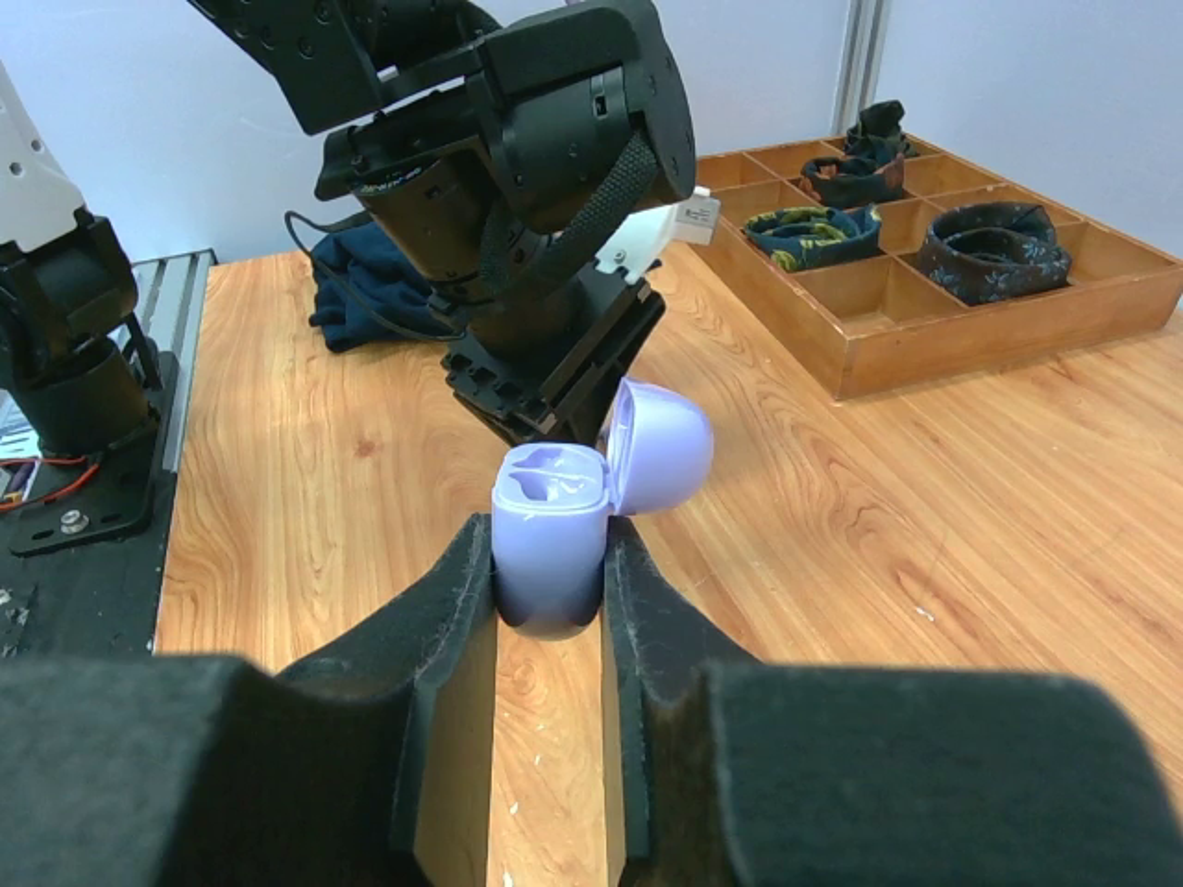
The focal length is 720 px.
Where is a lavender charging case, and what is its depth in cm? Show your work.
Position in the image: (557, 494)
Edge pixels: (498, 600), (668, 391)
Size in the image = √((668 − 498)² + (600 − 391)²) = 269 px
True size ≈ 4.6 cm
Depth = focal length × true size ÷ size in the image = 720 × 4.6 ÷ 269 = 12.3 cm
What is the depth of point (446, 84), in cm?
25.5
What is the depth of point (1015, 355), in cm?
48.5
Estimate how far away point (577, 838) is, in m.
0.269
